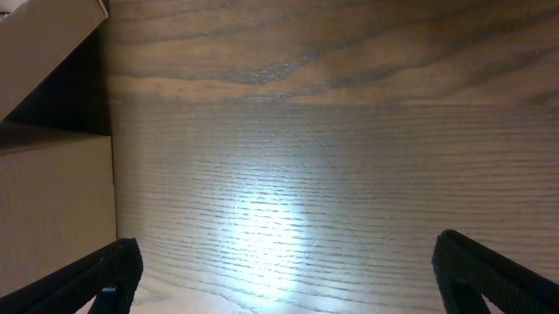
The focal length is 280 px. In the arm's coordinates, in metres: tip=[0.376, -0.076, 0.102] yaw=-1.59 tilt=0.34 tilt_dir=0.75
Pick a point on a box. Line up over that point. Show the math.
Box: at (57, 186)
Where the gripper would land: (316, 176)
Gap right in the picture ≈ -0.182 m
Gap up in the picture ≈ -0.007 m
Picture right, in the arm's axes = (cos(yaw), sin(yaw)) = (cos(-1.59), sin(-1.59)) = (-0.019, -1.000)
Picture up, in the arm's axes = (-sin(yaw), cos(yaw)) = (1.000, -0.019)
Move = gap right × picture right + gap up × picture up = -0.182 × (-0.019, -1.000) + (-0.007) × (1.000, -0.019) = (-0.004, 0.182) m
Goal = tip + move = (0.376, -0.076) + (-0.004, 0.182) = (0.372, 0.106) m
Length of the move = √((-0.004)² + 0.182²) = 0.182 m
Lined up already (within 0.02 m)? 0.182 ≥ 0.02, so no
